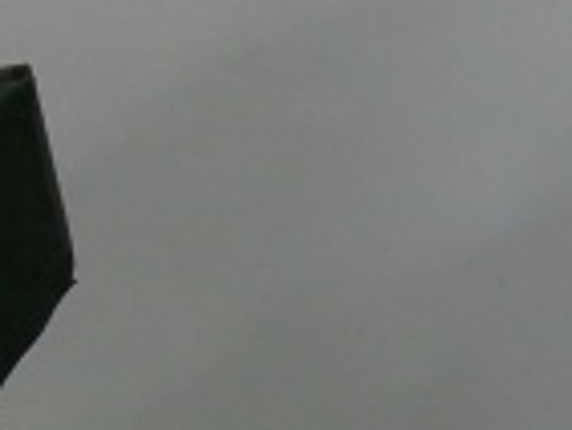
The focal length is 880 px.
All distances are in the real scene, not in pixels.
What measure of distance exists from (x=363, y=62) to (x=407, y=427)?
81mm

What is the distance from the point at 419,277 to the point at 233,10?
7.8 cm

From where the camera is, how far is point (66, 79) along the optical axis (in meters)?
0.203

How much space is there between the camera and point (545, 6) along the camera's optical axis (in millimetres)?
199

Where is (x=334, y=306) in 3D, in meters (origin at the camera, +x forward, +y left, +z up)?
(0.174, -0.010, -0.018)

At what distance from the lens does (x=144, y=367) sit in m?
0.173

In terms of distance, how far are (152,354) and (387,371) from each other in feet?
0.145

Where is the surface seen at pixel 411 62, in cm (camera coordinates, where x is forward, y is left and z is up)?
(19.6, -2.9, 3.4)

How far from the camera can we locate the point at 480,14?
200 millimetres

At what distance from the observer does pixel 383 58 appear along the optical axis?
0.197 m

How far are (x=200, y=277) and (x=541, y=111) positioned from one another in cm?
8.0

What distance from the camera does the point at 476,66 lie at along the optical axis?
194mm

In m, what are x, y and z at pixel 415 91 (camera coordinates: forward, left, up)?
(0.193, -0.029, 0.027)

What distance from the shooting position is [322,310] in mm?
173

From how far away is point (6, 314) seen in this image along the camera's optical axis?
8.5cm

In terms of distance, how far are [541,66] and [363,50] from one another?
0.133 ft

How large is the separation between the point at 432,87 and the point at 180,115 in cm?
5.5

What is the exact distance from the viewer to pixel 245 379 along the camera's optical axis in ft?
0.556
